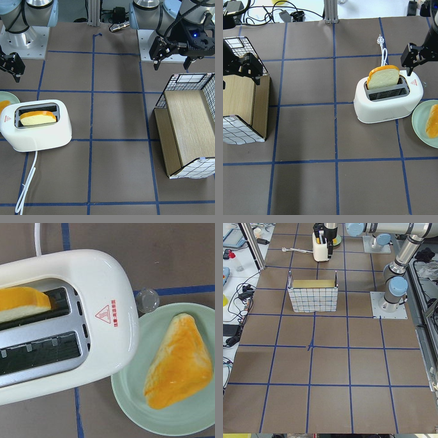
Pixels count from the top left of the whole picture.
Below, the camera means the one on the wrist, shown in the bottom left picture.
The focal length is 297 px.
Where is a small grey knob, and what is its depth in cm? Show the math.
Pixel: (148, 299)
Endpoints: (144, 289), (150, 312)
Size in pixels = sqrt((150 - 144)^2 + (312 - 289)^2) = 24 px
Physical size: about 2.4 cm
Distance from the camera = focal length * physical size / size in pixels = 297 * 2.4 / 24 = 29.7 cm
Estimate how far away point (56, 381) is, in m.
0.28
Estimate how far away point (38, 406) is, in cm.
45.9
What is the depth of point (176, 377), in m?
0.40
